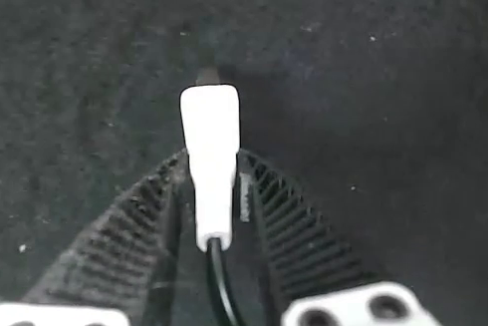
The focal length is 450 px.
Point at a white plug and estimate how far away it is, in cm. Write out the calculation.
Position in the image: (208, 106)
Edges: (208, 85), (214, 236)
Size in the image = √((214 − 208)² + (236 − 85)²) = 151 px
True size ≈ 4.0 cm
Distance = focal length × true size / size in the image = 450 × 4.0 / 151 = 11.9 cm
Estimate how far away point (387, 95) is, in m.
0.14
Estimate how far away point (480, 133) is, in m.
0.15
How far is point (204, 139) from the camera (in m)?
0.12
